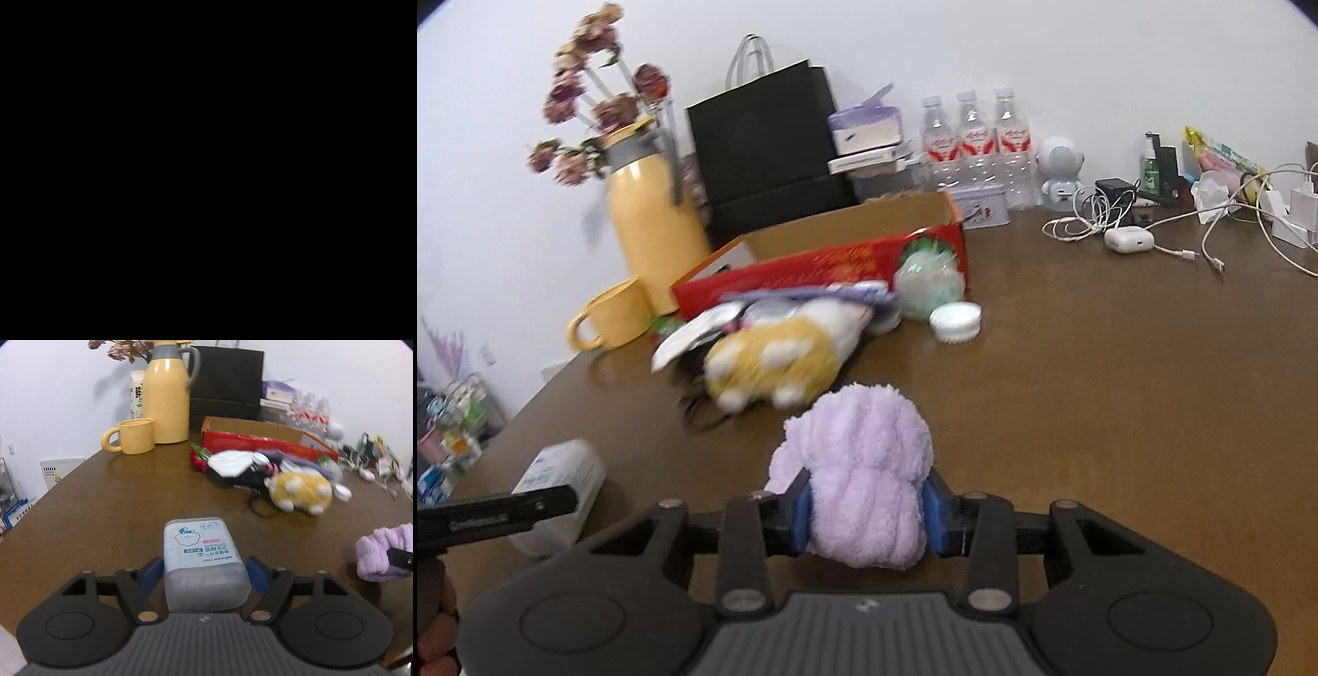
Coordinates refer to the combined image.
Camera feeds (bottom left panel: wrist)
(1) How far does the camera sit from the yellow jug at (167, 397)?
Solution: 42.7 cm
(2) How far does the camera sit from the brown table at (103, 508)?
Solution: 26.0 cm
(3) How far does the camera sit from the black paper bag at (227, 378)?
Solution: 51.5 cm
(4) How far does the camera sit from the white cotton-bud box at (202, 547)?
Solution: 13.8 cm
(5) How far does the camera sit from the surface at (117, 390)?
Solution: 63.5 cm
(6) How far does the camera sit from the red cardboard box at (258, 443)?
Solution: 32.6 cm
